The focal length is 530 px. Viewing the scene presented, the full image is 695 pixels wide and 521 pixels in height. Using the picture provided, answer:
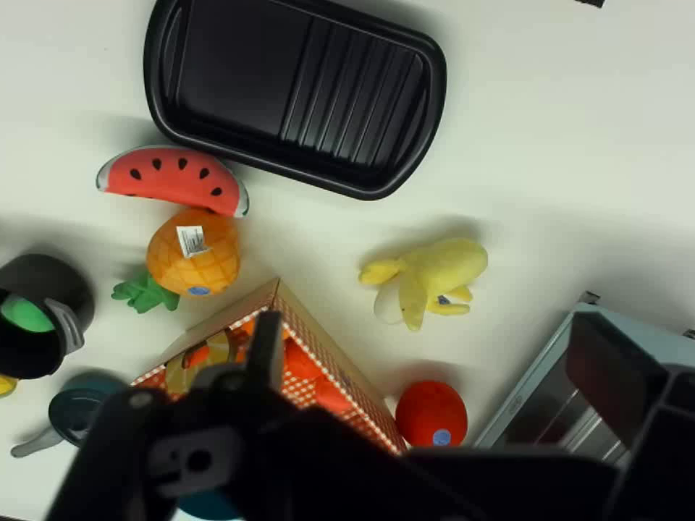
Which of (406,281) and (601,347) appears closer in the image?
(601,347)

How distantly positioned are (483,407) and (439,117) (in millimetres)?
381

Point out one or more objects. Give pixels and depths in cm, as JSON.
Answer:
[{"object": "oven", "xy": [532, 394], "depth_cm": 58.4}]

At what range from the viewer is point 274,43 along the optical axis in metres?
0.453

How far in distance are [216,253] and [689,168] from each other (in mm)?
445

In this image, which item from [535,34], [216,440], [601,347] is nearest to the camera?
[216,440]

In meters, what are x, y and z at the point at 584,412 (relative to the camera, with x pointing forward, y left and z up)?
(0.536, -0.233, -0.150)

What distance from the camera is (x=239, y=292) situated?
1.916 ft

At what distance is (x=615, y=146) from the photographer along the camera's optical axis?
503 millimetres

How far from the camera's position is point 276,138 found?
500 millimetres

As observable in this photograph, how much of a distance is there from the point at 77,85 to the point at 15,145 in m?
0.094

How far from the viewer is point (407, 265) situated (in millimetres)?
533

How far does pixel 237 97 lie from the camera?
479mm

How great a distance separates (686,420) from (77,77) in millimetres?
522

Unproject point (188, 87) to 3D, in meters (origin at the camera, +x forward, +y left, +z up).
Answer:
(0.475, 0.144, 0.157)

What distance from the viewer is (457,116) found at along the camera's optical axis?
0.490 metres

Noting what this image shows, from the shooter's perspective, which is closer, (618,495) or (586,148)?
(618,495)

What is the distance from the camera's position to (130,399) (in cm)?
10.4
